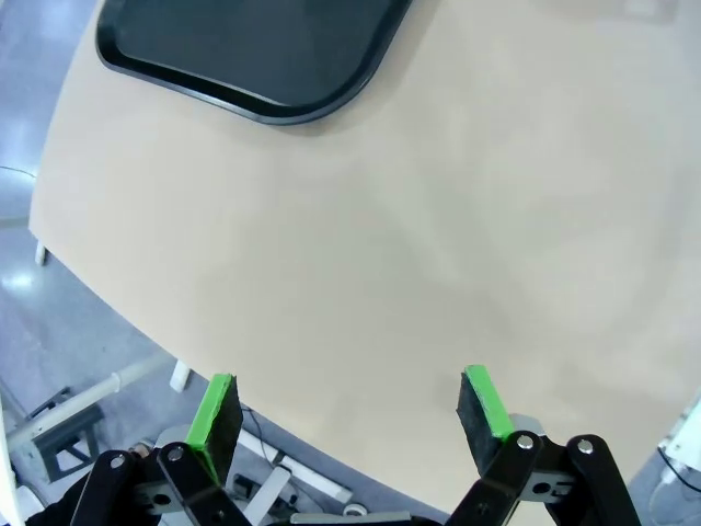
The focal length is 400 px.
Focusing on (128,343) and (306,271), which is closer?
(306,271)

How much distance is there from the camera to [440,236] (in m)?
0.23

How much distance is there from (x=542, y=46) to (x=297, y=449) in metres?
1.37

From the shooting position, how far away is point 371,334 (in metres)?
0.24

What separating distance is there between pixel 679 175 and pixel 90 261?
1.487ft

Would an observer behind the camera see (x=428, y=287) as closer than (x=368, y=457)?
Yes

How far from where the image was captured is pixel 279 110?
0.23 meters

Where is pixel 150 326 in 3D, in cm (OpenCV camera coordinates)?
(-16.0, 4.5, 28.9)

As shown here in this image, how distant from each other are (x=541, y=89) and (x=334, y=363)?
0.21 meters

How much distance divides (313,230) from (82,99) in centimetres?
25.8

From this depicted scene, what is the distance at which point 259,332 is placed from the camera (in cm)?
26.4

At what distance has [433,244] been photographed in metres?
0.23

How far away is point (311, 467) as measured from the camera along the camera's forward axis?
128.8 cm

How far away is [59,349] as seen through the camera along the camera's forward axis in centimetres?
159.5

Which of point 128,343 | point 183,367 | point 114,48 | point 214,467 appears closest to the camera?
point 214,467

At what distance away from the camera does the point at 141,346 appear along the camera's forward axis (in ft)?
4.63

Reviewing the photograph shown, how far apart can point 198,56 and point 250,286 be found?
17.0 centimetres

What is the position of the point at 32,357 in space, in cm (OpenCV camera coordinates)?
(-181.3, 50.2, 170.4)

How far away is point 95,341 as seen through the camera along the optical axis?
1494mm

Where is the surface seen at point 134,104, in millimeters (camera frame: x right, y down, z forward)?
(-171, -131, 264)

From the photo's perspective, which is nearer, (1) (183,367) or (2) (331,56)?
(2) (331,56)

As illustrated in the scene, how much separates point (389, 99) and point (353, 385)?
0.594ft

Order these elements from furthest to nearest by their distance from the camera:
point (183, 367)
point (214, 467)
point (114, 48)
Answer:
point (183, 367)
point (114, 48)
point (214, 467)
